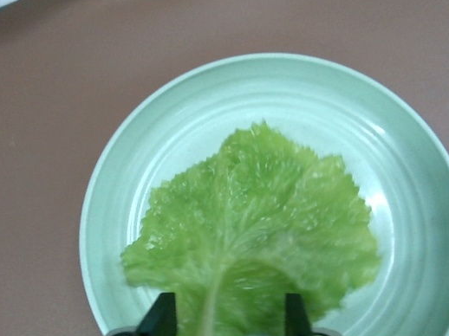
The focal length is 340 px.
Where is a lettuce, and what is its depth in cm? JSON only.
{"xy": [263, 222], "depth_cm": 17.0}
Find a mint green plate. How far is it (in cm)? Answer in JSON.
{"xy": [331, 109], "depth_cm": 20.6}
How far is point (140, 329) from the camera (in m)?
0.125
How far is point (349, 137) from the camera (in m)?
0.204
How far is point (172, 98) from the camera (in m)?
0.196
